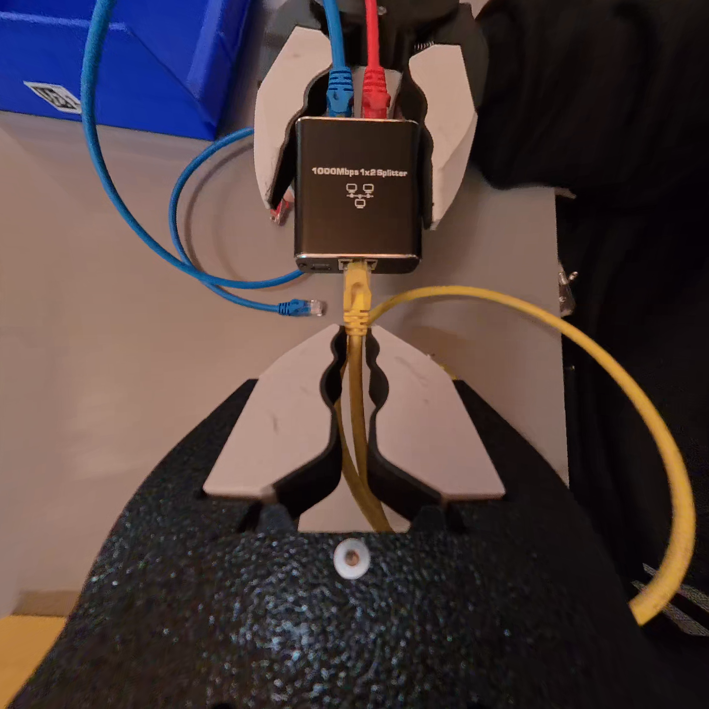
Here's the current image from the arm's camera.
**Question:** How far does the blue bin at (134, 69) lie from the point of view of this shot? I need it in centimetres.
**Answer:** About 21.3 centimeters

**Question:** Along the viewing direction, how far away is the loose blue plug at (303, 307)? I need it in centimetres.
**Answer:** About 25.6 centimeters

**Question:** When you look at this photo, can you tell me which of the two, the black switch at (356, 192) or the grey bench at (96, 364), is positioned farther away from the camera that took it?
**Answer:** The grey bench

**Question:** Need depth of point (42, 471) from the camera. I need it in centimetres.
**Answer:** About 27.1 centimeters

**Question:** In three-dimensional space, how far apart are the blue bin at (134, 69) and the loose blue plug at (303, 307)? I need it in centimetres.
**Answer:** About 20.4 centimeters

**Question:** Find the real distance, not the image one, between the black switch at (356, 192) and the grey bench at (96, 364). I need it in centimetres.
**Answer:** About 29.8 centimeters

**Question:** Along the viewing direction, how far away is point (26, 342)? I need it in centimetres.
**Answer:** About 28.4 centimeters

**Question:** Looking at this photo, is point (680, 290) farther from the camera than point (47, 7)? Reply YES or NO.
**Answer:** NO

